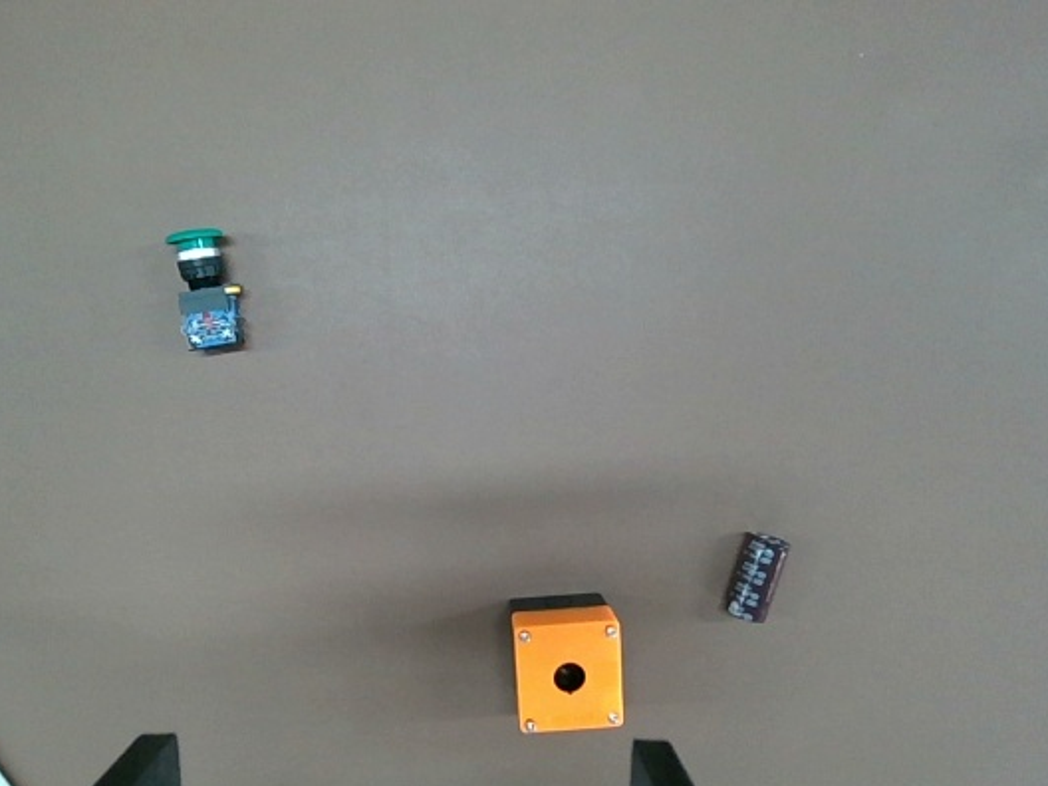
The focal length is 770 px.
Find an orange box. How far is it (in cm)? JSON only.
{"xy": [566, 636], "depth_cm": 52.1}
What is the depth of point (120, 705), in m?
0.59
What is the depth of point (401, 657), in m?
0.59
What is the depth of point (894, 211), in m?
0.53
